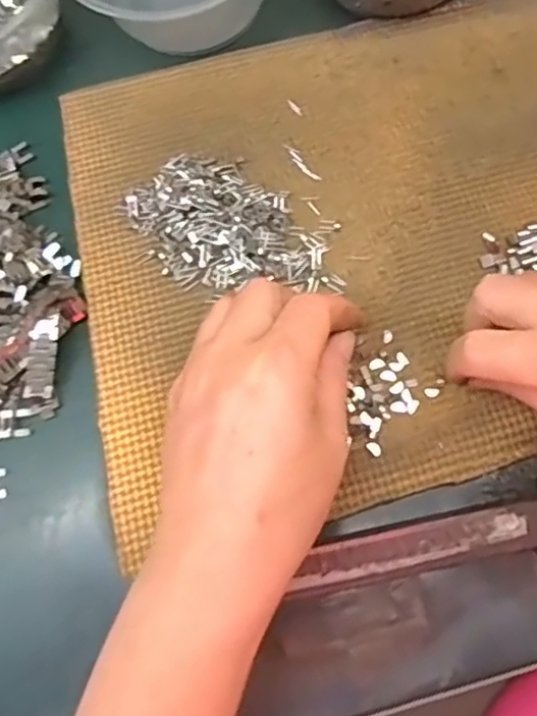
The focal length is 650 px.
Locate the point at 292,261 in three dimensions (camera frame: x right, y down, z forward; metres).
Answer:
(0.014, -0.052, 0.338)

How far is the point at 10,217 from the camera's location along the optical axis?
365 millimetres

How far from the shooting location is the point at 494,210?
33.0cm

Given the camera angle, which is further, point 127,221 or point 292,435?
point 127,221

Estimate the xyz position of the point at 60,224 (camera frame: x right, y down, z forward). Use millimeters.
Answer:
(-115, -78, 373)

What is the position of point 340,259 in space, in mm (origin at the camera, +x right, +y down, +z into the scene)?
(39, -53, 338)

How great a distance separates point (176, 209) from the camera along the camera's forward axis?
1.144 ft

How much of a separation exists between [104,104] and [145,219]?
0.273ft

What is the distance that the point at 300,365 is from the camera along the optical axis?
0.261 m

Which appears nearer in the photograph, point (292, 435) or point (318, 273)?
point (292, 435)

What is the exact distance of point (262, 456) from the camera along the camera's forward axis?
247 mm

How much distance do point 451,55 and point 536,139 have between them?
0.074 m

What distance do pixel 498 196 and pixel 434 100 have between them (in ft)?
0.229

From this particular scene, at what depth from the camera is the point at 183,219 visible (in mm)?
347

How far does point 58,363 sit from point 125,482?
69mm

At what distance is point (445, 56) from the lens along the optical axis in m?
0.352

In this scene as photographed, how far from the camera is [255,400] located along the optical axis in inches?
9.83

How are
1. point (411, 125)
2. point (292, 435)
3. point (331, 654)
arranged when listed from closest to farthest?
point (292, 435) → point (331, 654) → point (411, 125)

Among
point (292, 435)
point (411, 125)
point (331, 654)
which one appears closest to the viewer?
point (292, 435)

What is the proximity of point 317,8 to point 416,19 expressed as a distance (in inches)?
2.64

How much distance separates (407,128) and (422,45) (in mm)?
60

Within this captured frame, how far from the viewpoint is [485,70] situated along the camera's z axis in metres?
0.348
